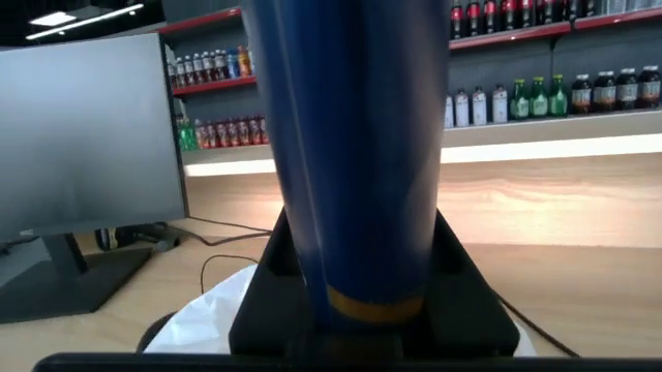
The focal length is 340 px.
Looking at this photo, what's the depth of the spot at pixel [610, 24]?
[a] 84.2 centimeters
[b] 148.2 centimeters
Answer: [b] 148.2 centimeters
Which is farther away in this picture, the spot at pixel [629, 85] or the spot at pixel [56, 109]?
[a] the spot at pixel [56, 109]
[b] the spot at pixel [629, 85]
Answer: [b] the spot at pixel [629, 85]
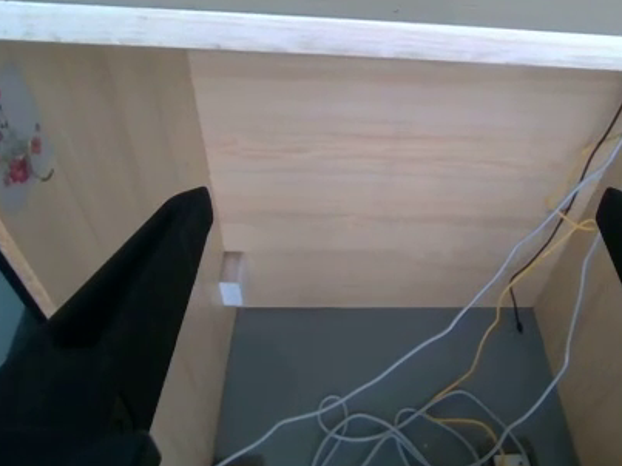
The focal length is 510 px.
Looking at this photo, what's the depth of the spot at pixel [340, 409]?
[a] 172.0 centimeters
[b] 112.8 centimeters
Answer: [b] 112.8 centimeters
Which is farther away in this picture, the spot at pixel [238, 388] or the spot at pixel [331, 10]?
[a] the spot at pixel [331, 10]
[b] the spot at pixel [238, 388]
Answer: [b] the spot at pixel [238, 388]
